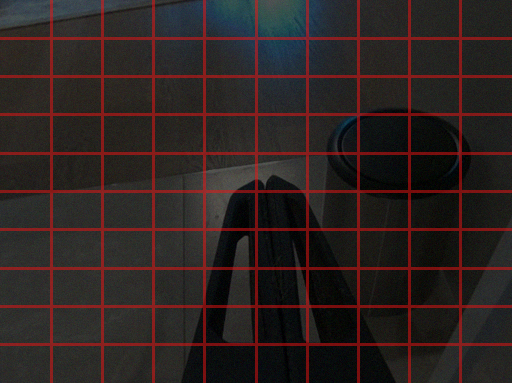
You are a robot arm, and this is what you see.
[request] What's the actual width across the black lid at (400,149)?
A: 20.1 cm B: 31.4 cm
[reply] A: 20.1 cm
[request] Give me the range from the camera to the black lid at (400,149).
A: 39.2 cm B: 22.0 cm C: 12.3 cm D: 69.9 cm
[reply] D: 69.9 cm
